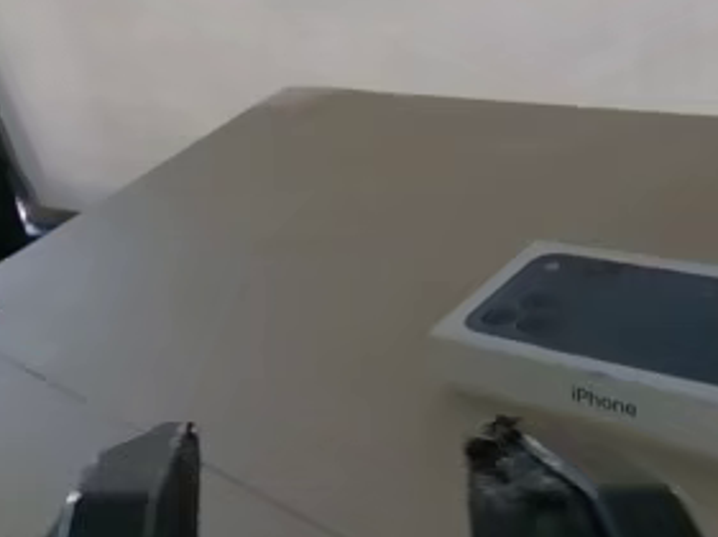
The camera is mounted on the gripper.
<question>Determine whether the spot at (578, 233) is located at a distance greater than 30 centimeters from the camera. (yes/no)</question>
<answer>Yes</answer>
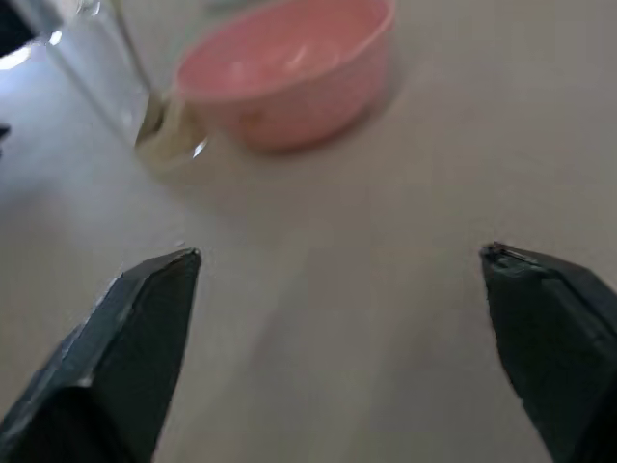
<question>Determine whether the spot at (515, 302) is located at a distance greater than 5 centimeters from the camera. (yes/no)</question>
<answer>Yes</answer>
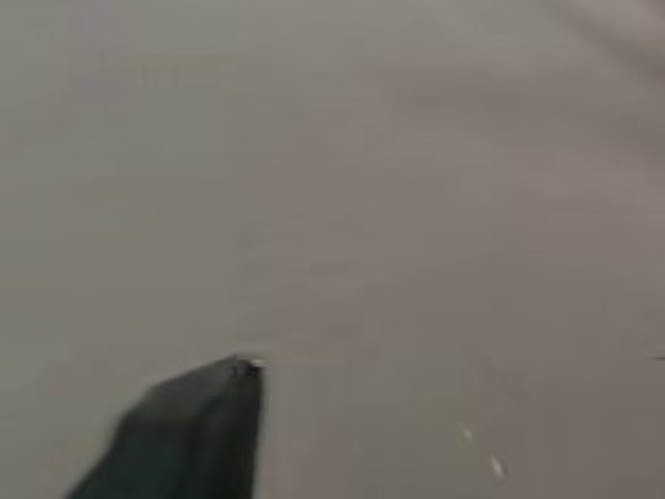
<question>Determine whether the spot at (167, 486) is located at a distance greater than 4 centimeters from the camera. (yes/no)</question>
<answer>Yes</answer>
